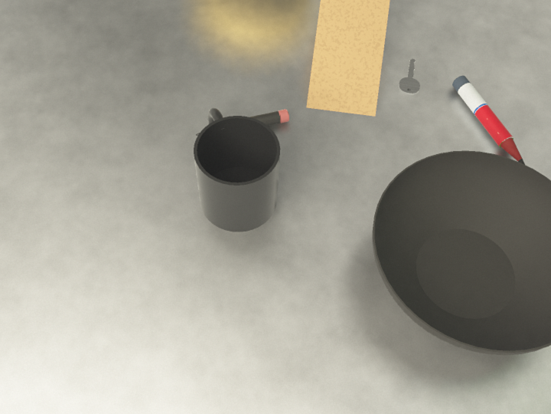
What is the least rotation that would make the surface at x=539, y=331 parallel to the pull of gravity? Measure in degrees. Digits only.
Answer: 42
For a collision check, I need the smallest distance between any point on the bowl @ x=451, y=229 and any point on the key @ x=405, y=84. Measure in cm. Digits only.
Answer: 14
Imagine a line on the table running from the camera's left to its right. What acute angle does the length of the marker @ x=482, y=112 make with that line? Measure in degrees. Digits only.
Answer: 66
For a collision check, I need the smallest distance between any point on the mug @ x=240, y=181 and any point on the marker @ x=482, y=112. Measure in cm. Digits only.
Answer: 25
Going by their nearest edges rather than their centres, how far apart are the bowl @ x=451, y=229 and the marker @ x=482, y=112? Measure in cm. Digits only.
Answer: 7
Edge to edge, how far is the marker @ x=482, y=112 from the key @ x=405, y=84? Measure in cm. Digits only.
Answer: 4
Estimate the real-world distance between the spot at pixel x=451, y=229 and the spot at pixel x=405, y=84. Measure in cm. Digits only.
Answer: 20
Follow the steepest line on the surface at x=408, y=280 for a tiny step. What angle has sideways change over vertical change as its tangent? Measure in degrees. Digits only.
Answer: 56
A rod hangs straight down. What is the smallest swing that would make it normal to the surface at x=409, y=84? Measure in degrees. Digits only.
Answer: 0
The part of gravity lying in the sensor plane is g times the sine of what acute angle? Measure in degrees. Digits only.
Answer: 32
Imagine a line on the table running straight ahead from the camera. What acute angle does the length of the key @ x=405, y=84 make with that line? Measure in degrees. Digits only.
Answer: 9
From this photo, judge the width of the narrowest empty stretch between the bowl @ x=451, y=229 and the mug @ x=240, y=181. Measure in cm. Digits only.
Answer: 10
